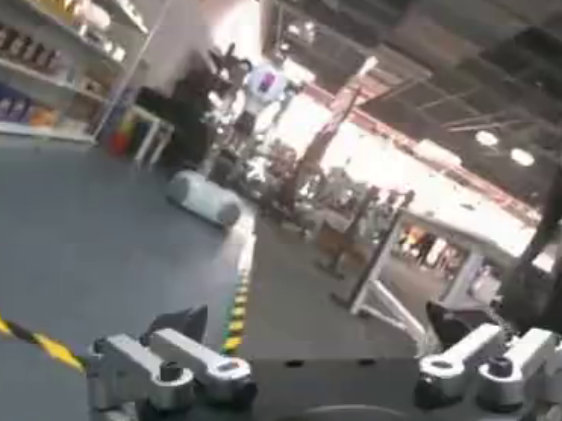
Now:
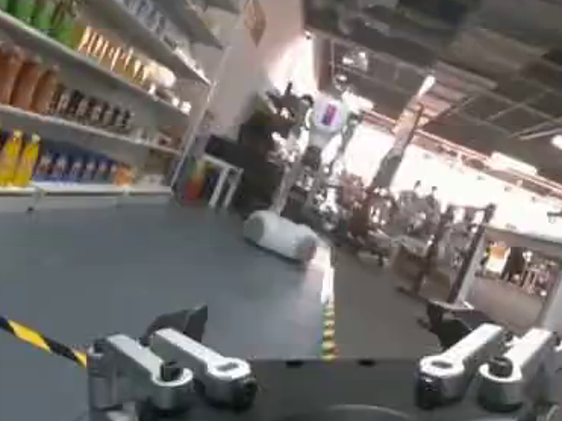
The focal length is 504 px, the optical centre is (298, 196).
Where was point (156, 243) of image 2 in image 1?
[71, 193]
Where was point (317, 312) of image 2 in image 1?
[233, 281]
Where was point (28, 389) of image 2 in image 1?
out of view
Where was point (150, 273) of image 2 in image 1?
[60, 224]
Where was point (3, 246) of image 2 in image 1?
out of view
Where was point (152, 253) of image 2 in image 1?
[65, 203]
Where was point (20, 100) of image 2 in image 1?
out of view
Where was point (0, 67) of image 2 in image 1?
out of view
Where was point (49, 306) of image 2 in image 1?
out of view
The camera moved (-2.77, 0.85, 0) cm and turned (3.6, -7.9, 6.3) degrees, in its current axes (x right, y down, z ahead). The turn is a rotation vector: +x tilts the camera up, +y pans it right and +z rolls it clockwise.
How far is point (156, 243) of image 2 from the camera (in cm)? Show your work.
Same point in image 1: (71, 193)
Lens distortion: small
Corrected for the turn = (71, 193) rotated by (-3.6, 7.9, -6.3) degrees = (152, 244)
Disparity in x = 152 - 156 = -4 px, too small to triangulate
Estimated depth ≈ 279.0 cm
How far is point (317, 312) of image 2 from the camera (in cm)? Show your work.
Same point in image 1: (233, 281)
Lens distortion: small
Corrected for the turn = (233, 281) rotated by (-3.6, 7.9, -6.3) degrees = (314, 316)
Disparity in y = 316 - 312 = 4 px, too small to triangulate
Estimated depth ≈ 262.2 cm
